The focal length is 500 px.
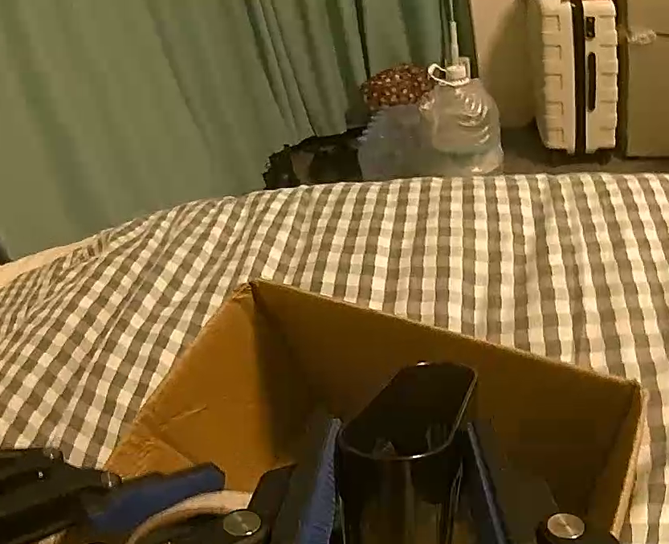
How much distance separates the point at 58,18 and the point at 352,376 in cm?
118.1

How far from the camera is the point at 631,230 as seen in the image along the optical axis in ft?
0.999

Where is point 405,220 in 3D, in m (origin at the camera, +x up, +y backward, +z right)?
(0.041, -0.391, 0.056)

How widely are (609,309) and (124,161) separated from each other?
1.240 m

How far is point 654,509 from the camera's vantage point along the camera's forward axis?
18.2 cm

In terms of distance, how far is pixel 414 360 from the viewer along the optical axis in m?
0.198

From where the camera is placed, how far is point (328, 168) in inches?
80.15

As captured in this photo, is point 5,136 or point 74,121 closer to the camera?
point 5,136

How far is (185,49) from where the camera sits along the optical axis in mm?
1493

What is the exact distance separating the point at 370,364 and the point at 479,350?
6.1 cm

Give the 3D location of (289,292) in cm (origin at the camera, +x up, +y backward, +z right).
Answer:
(-0.9, -22.1, -2.0)

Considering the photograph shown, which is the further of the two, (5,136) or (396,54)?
(396,54)

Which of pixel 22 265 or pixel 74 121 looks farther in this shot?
pixel 74 121

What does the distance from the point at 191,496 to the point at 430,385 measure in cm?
10.3

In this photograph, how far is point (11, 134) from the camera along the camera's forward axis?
0.849 metres

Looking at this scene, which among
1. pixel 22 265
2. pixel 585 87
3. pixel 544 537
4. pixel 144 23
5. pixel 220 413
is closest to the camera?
pixel 544 537

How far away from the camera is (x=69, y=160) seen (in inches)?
40.30

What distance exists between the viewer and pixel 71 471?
154 mm

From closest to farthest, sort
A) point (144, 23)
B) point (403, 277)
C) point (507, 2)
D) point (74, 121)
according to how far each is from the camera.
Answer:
1. point (403, 277)
2. point (74, 121)
3. point (144, 23)
4. point (507, 2)

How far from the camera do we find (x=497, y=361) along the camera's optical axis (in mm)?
171

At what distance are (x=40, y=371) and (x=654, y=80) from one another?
1.871 metres

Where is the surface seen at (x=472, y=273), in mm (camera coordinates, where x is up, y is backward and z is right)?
(-1, -332, 95)

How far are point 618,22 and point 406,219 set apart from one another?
1566mm
